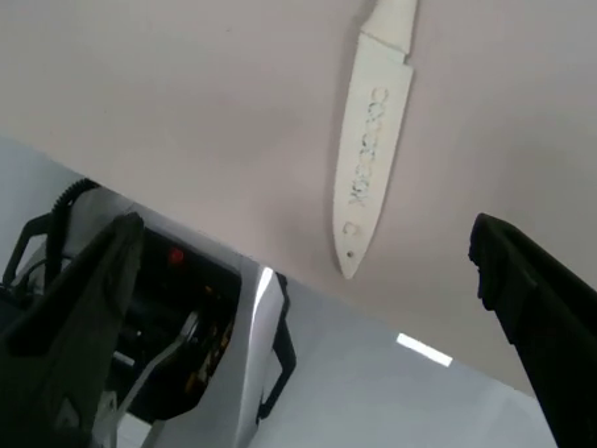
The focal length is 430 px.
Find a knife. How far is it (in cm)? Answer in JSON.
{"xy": [365, 158], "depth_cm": 19.7}
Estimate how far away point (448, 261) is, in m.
0.21
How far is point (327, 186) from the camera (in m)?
0.20
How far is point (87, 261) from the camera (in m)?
0.10
